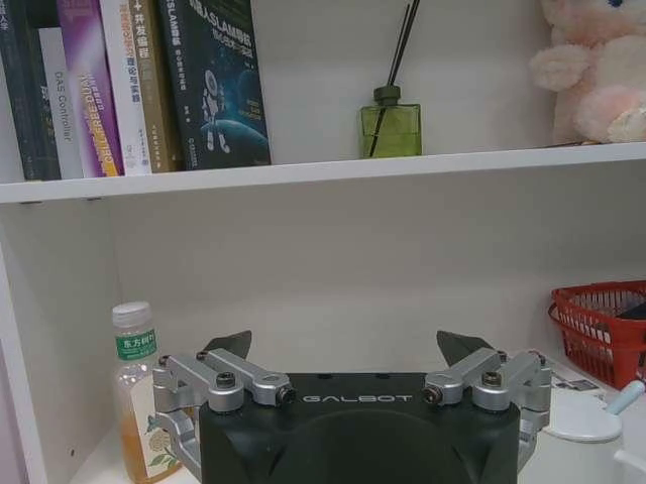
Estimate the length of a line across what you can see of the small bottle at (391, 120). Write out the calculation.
True span ≈ 8.8 cm
Opposite edges: (361, 122), (420, 120)
Span in the image = √((420 - 361)² + (122 - 120)²) = 59 px
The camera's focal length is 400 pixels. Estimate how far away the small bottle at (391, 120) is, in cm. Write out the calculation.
Distance = focal length × true span / span in the image = 400 × 8.8 / 59 = 59.7 cm
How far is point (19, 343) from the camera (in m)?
0.40
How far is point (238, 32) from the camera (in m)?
0.55
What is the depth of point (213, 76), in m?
0.47
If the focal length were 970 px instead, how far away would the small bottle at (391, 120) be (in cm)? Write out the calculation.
Distance = focal length × true span / span in the image = 970 × 8.8 / 59 = 144.7 cm
